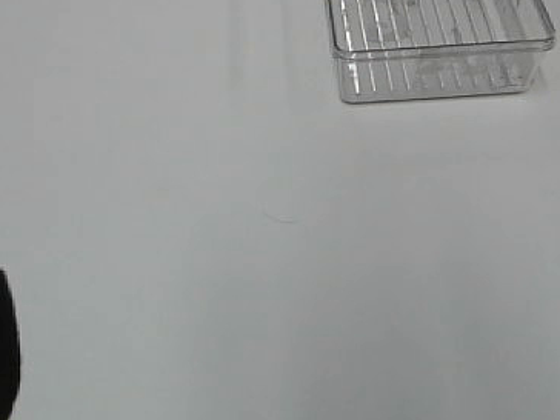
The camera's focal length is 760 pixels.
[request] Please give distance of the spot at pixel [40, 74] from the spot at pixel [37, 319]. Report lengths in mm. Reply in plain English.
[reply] The direct distance between the spot at pixel [40, 74] and the spot at pixel [37, 319] works out to 177 mm.
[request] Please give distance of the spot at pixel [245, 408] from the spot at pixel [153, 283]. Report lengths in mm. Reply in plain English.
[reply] The direct distance between the spot at pixel [245, 408] and the spot at pixel [153, 283] works out to 83 mm.
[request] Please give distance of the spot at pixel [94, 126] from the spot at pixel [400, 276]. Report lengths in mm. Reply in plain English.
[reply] The direct distance between the spot at pixel [94, 126] and the spot at pixel [400, 276] works out to 208 mm.
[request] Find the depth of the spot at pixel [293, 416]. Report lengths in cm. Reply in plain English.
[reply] The depth of the spot at pixel [293, 416] is 36.3 cm.
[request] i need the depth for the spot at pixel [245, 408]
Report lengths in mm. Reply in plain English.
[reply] The spot at pixel [245, 408] appears at a camera distance of 366 mm.
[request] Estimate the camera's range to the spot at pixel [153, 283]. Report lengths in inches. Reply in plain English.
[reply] Looking through the camera, the spot at pixel [153, 283] is about 16.0 in away.
